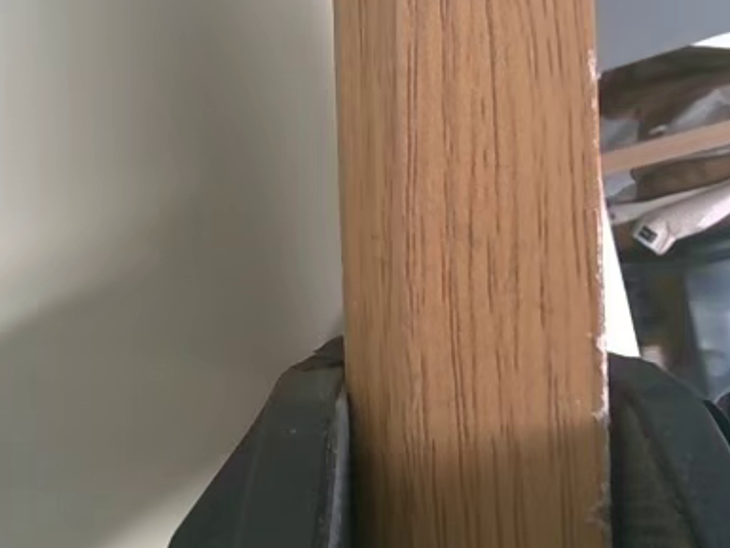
Comparing point <562, 383> and point <23, 283>, the smaller distance from the camera belongs to point <562, 383>.
The distance of point <562, 383> from point <23, 283> is about 2.7 in.
The distance between the lens and point <501, 101> is 3.1 in.
The distance of point <501, 101> from point <408, 245> is about 0.7 in.
The estimated depth of point <537, 328> from the camera is 2.9 in.
By my estimate, point <408, 245> is 3.0 in from the camera.
Along the camera's viewing axis, point <490, 40> is 3.1 in out.
